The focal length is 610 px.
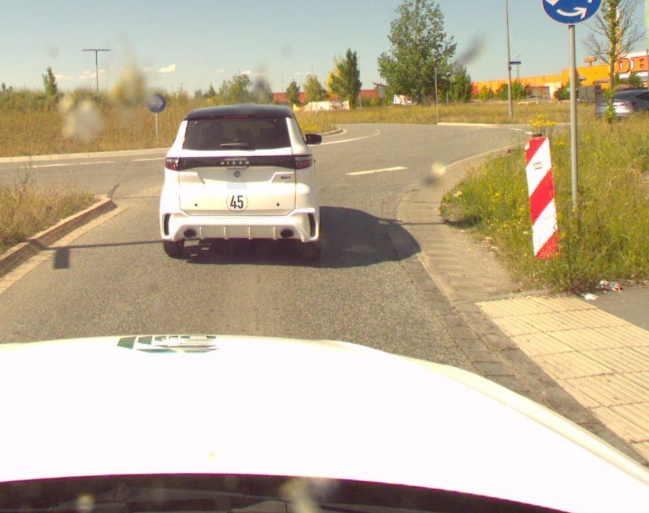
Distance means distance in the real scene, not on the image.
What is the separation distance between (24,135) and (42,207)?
39.6 feet

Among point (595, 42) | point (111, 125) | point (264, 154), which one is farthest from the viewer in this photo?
point (111, 125)

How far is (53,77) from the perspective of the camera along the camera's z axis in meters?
23.5

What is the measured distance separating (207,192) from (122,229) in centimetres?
192

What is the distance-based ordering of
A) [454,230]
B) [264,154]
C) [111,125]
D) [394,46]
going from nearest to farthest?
[264,154] → [454,230] → [111,125] → [394,46]

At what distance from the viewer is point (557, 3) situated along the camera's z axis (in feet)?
24.8

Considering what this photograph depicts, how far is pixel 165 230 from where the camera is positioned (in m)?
5.55

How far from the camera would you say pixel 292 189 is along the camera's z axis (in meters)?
5.58

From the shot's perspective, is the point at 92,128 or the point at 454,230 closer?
the point at 454,230

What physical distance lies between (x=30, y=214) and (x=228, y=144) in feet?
9.57

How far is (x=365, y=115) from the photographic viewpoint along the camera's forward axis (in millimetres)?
45608

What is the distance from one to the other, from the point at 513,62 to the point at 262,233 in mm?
30762

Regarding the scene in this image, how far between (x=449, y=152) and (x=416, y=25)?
42.7 m

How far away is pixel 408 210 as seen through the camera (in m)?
8.30

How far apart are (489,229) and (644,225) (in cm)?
127

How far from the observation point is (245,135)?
5.52m

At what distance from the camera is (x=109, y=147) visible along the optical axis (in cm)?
1605

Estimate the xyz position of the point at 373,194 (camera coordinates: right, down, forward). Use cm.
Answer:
(65, -91, 945)

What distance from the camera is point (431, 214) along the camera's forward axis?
8196mm

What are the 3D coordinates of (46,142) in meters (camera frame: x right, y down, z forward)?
(-7.81, -2.95, 15.86)

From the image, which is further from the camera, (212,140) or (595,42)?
(595,42)

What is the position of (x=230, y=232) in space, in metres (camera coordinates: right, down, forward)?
(-0.86, -0.19, 5.63)

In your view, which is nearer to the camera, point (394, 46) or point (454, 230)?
point (454, 230)
